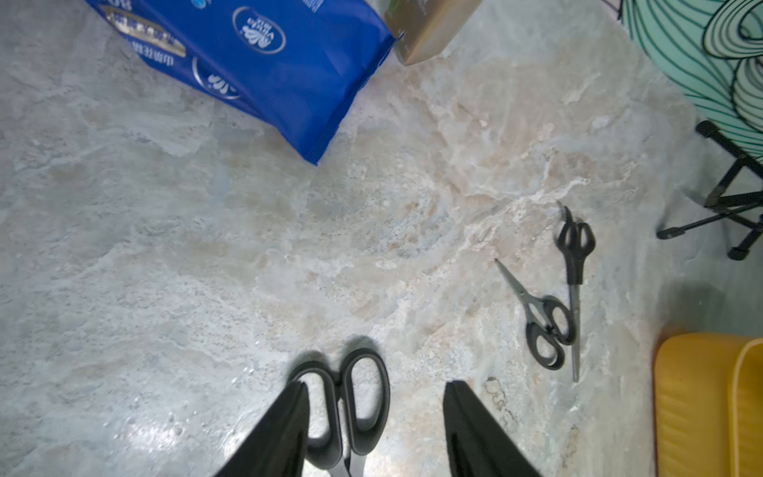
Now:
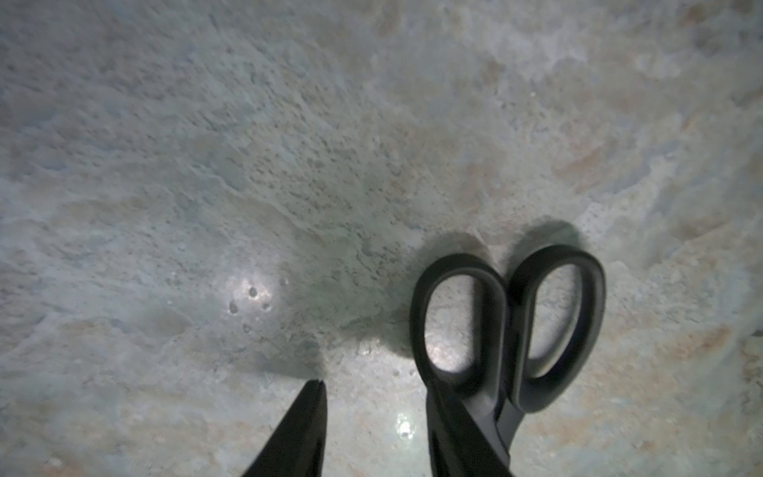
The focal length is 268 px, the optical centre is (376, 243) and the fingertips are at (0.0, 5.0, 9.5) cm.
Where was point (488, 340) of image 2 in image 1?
[330, 412]
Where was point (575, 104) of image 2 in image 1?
[354, 283]
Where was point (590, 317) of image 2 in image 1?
[384, 387]
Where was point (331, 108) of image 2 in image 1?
[235, 300]
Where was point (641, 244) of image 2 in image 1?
[407, 340]
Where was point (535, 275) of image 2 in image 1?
[349, 367]
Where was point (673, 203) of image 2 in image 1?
[415, 318]
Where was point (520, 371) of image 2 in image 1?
[351, 429]
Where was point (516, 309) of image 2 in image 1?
[339, 391]
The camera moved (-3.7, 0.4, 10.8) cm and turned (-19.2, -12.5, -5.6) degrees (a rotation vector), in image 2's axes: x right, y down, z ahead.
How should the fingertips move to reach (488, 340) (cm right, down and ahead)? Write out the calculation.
Same point in image 1: (330, 412)
Lens distortion: small
With the camera's turn undone = (330, 412) rotated by (19.2, 12.5, 5.6) degrees = (382, 302)
Disparity in x = 382 - 488 = -106 px
Pixels from centre = 382 - 376 = 6 px
Depth = (focal length × move right - pixels from centre × move ahead) / disparity = (268 × (-3.7) - 6 × 10.8) / (-106) = (-991.6 - 64.8) / (-106) = -1056.4 / (-106) = 10.0 cm
Right of the camera ≈ 4.2 cm
Down from the camera ≈ 3.4 cm
From the fingertips = (right, down, depth) - fingertips = (4.2, 3.4, 10.0) - (0.0, 5.0, 9.5) = (4.2, -1.6, 0.5) cm
Between the fingers? maybe
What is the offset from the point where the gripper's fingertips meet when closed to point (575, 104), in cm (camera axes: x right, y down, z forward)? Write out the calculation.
Same point in image 1: (354, 283)
Lens distortion: small
With the camera's turn undone = (354, 283) rotated by (19.2, 12.5, 5.6) degrees = (414, 193)
Disparity in x = 414 - 575 = -161 px
Pixels from centre = 414 - 376 = 38 px
Depth = (focal length × move right - pixels from centre × move ahead) / disparity = (268 × (-3.7) - 38 × 10.8) / (-161) = (-991.6 - 410.4) / (-161) = -1402 / (-161) = 8.7 cm
Right of the camera ≈ 6.5 cm
Down from the camera ≈ -4.2 cm
From the fingertips = (right, down, depth) - fingertips = (6.5, -4.2, 8.7) - (0.0, 5.0, 9.5) = (6.5, -9.2, -0.8) cm
Between the fingers? no
